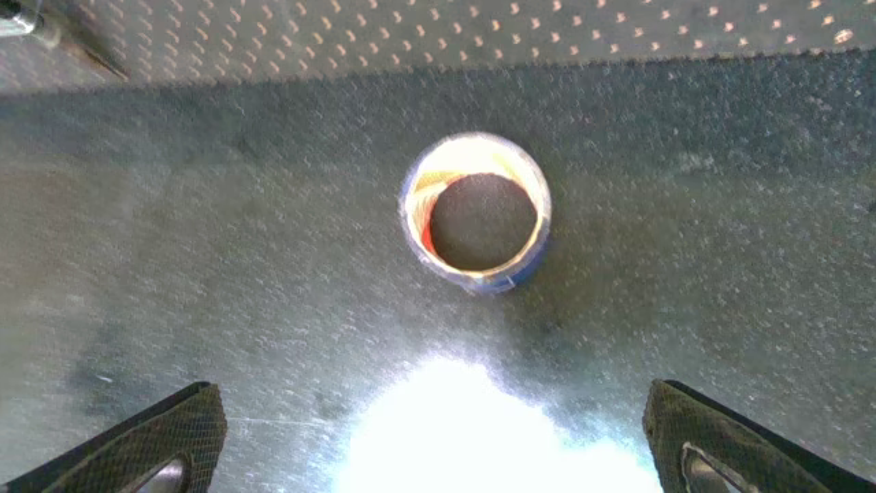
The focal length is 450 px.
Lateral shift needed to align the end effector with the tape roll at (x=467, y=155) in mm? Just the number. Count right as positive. 16
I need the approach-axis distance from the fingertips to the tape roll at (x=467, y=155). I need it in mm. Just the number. 208
